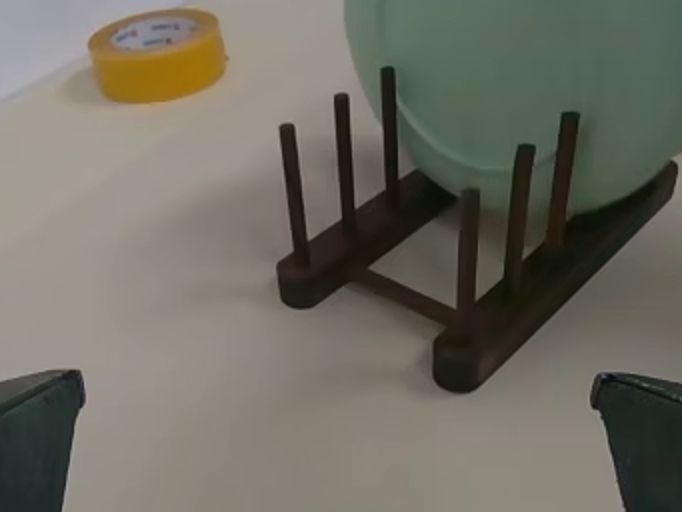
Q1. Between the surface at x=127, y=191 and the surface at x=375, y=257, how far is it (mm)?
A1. 179

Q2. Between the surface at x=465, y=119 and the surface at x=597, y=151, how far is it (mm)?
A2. 60

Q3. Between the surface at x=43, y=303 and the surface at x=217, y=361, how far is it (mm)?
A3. 112

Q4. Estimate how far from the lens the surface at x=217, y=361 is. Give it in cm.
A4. 35.7

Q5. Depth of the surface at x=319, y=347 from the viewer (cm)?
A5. 36.2

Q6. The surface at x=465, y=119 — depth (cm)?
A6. 37.1

